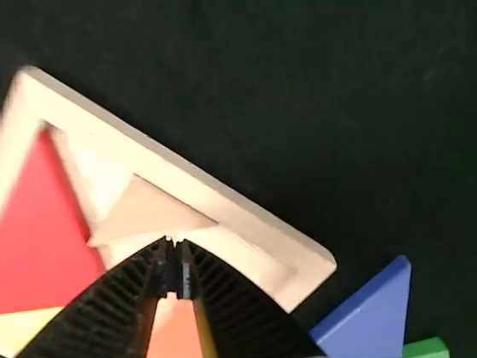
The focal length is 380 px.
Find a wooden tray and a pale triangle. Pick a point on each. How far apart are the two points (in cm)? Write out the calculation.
Wooden tray: at (188, 168), depth ≈ 12.9 cm
Pale triangle: at (145, 218), depth ≈ 13.9 cm
Difference in the image plane ≈ 2.3 cm
Depth difference = 13.9 − 12.9 = 1.0 cm
Distance = √(difference in the image plane² + depth difference²) = √(2.3² + 1.0²) = 2.5 cm
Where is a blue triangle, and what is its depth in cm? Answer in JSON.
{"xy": [369, 316], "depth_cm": 14.9}
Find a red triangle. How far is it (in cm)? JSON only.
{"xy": [27, 230], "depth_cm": 14.1}
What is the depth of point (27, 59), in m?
0.12
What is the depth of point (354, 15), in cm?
10.8
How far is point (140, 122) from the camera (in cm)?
12.6
